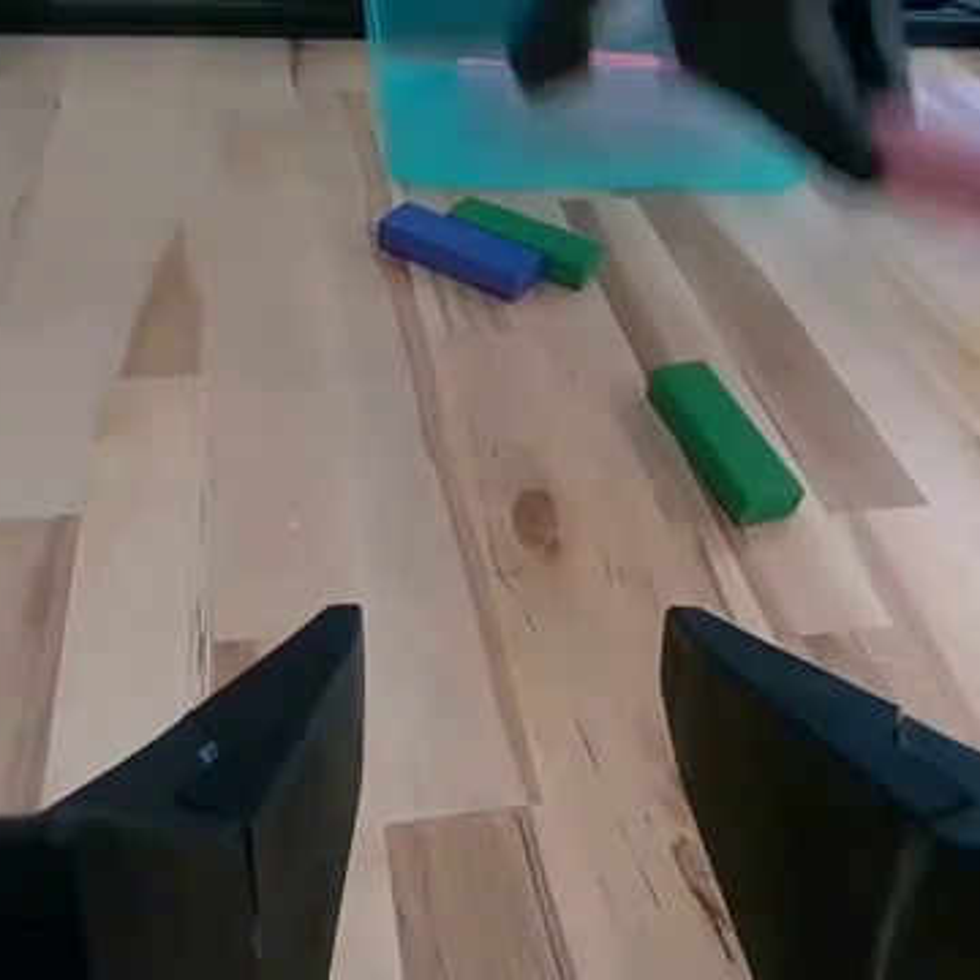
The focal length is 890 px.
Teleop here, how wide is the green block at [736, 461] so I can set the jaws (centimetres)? Around 2.9 centimeters.
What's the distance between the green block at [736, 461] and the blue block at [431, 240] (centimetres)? Around 17.4 centimeters.
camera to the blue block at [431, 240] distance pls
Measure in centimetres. Around 40.4 centimeters.
